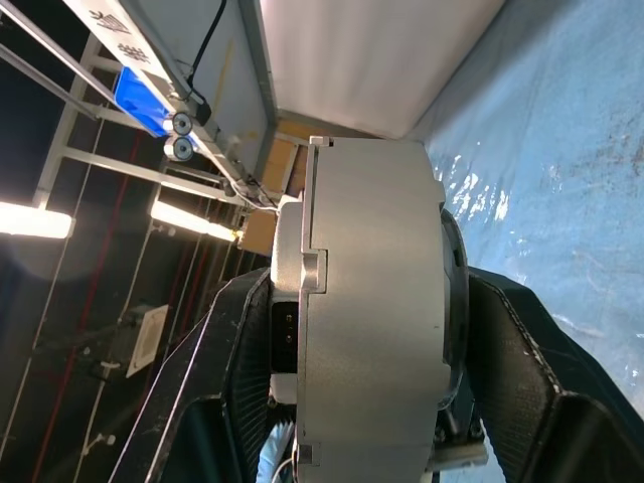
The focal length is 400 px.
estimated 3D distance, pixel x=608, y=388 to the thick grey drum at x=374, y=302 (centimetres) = 3.8
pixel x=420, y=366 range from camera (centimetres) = 7.3
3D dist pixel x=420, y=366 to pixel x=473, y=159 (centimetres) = 58.3
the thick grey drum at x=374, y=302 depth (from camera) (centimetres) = 7.5
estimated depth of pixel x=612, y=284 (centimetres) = 24.8
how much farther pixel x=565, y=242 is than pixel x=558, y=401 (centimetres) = 25.0
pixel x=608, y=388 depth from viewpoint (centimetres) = 5.9
